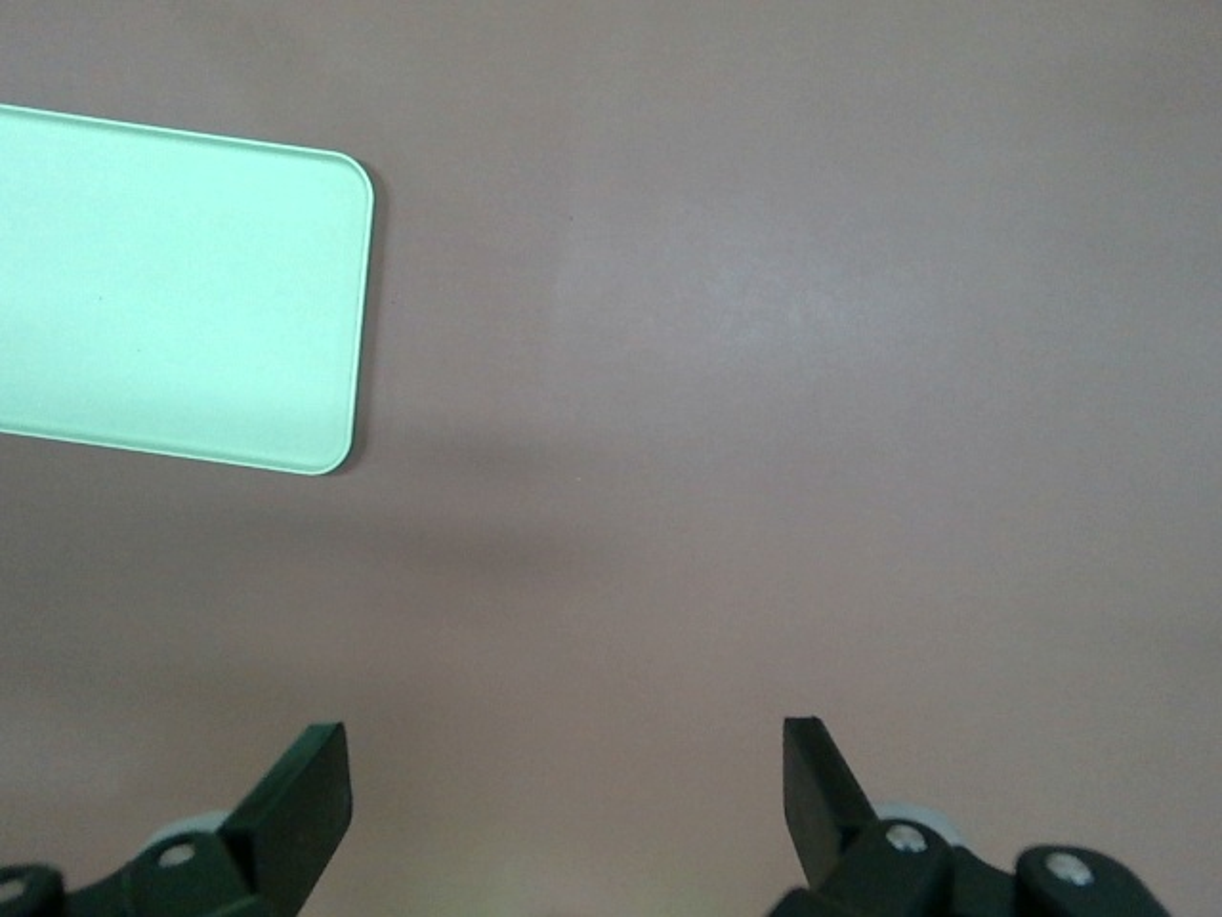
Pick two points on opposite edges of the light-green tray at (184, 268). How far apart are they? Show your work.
Actual size ≈ 26.9 cm
Opposite edges: (151, 452), (195, 134)
Size in pixels = √((195 - 151)² + (452 - 134)²) = 321 px
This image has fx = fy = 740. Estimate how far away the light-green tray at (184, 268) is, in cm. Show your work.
Depth = focal length · actual size / size in pixels = 740 · 26.9 / 321 = 62.0 cm
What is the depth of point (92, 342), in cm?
62.2
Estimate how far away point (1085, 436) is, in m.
0.62
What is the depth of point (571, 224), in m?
0.60
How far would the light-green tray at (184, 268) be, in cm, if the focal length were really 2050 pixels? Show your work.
Depth = focal length · actual size / size in pixels = 2050 · 26.9 / 321 = 171.8 cm
